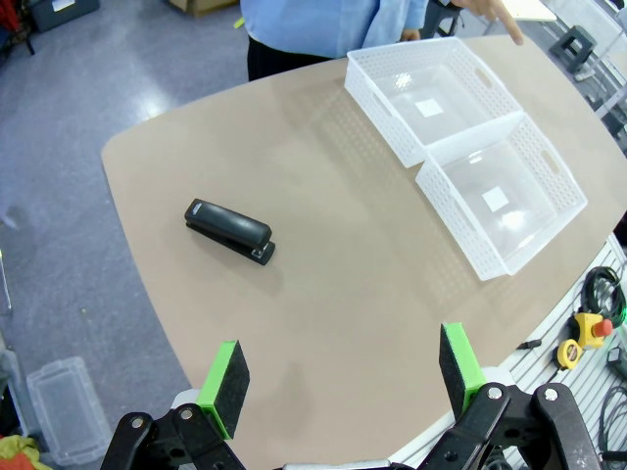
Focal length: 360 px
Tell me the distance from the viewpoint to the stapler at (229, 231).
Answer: 40.6 cm.
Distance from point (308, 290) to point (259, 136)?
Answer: 24.6 cm.
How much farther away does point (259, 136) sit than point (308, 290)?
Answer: 7.1 cm.
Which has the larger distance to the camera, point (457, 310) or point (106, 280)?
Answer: Point (106, 280).
